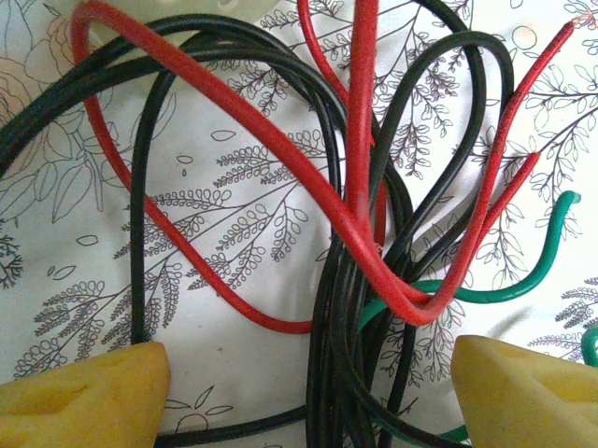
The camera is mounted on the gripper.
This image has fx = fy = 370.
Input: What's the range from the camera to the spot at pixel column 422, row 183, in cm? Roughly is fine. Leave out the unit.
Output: 11
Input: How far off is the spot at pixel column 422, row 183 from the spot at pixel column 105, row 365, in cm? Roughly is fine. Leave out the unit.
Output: 10
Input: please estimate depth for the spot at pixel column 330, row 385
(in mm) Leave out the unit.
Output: 89
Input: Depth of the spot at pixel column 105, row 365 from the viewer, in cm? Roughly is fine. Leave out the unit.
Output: 8
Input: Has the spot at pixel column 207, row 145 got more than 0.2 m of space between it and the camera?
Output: no
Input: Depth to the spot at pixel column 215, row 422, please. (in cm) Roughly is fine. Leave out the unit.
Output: 10
